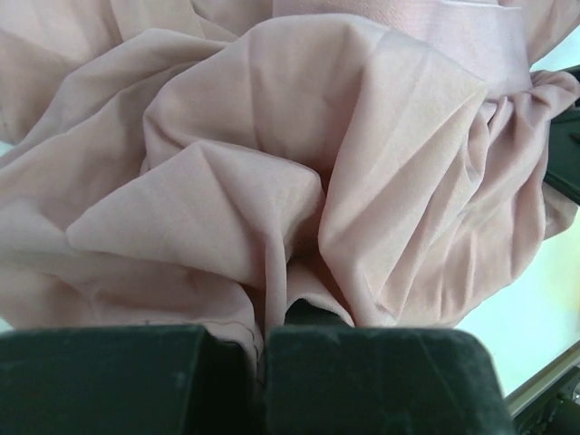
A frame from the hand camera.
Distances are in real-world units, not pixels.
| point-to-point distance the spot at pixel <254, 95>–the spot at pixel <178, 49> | 4.8 centimeters |
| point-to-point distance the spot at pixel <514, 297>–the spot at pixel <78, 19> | 40.7 centimeters |
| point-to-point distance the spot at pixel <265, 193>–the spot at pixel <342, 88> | 4.5 centimeters |
